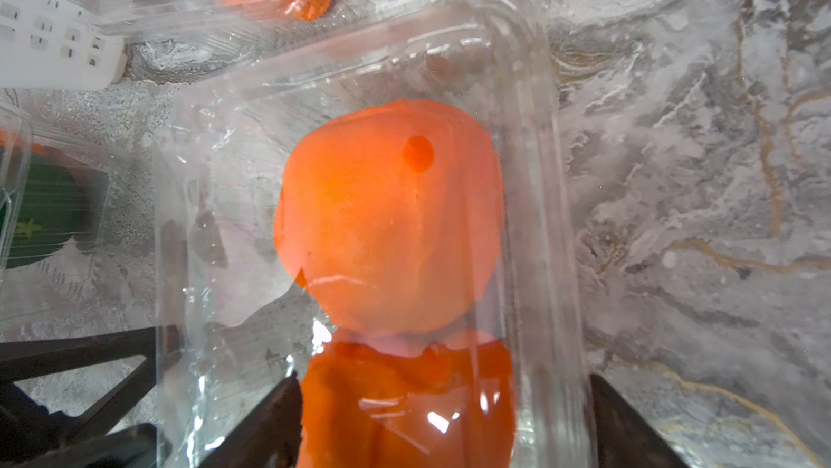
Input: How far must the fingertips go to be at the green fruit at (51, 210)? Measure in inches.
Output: 11.0 inches.
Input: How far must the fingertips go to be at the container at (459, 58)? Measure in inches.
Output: 4.9 inches.
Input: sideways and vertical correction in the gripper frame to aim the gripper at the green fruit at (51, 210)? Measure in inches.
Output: Left: 9.6 inches and down: 0.8 inches.
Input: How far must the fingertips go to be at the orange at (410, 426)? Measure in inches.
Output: 0.4 inches.
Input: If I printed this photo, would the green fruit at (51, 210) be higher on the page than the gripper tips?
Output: Yes.
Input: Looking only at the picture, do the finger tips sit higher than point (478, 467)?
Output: Yes.
